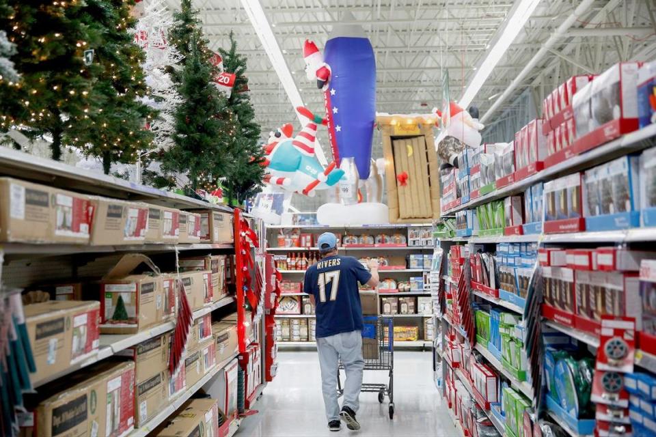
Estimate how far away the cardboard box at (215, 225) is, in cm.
407.8
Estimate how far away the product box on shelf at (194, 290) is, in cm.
354.9
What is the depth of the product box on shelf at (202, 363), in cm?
354.3
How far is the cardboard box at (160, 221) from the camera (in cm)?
286.7
